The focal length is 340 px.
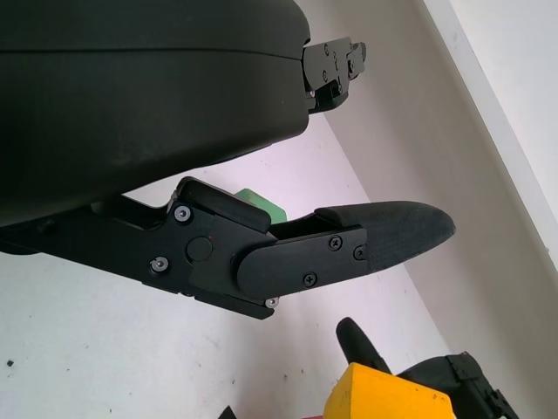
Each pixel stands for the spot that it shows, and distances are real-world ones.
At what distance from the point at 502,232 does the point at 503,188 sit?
0.249ft

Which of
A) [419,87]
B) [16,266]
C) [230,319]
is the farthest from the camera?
[419,87]

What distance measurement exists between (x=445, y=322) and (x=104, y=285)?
646mm

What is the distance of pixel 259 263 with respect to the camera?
0.08m

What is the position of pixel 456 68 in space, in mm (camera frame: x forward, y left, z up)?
(518, -271, 210)

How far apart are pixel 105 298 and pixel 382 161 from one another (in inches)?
20.89

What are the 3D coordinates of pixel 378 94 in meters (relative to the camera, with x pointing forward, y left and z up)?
(0.579, -0.170, 0.190)

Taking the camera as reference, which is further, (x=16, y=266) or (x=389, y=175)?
(x=389, y=175)

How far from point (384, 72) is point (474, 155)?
0.657 feet

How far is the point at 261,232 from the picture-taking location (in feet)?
0.28

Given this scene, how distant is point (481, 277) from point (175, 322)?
0.58 metres

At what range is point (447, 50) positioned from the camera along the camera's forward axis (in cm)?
51.4

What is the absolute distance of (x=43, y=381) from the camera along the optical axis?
5.38 inches

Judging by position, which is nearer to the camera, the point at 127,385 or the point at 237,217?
the point at 237,217

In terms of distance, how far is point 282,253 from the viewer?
0.08 m

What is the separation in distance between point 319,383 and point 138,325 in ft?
0.56

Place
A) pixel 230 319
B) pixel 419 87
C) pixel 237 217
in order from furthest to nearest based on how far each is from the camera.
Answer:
1. pixel 419 87
2. pixel 230 319
3. pixel 237 217

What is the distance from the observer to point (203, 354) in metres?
0.20

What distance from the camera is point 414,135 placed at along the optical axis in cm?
57.5

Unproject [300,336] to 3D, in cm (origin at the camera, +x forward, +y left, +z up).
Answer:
(28.5, -1.8, -10.9)

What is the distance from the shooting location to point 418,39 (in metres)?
0.53

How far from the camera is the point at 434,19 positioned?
0.49 metres

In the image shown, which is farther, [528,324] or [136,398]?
[528,324]
